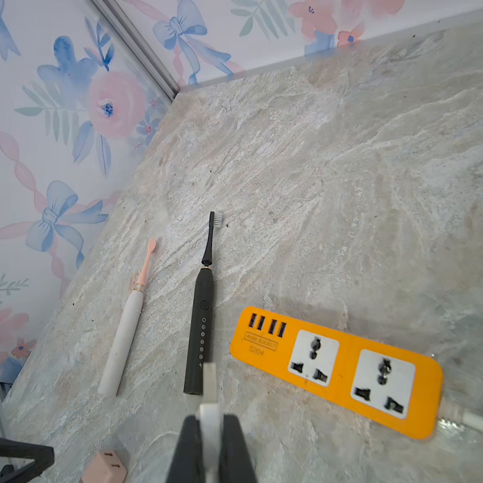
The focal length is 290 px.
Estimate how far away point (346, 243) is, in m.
0.289
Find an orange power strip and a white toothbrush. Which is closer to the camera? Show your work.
Orange power strip: pixel (337, 368), depth ≈ 22.0 cm
White toothbrush: pixel (127, 337), depth ≈ 40.2 cm
Comparison: 22.0 < 40.2
Closer to the camera: orange power strip
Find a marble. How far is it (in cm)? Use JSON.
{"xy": [404, 182], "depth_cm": 28.0}
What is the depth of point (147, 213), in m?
0.530
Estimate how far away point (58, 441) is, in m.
0.419
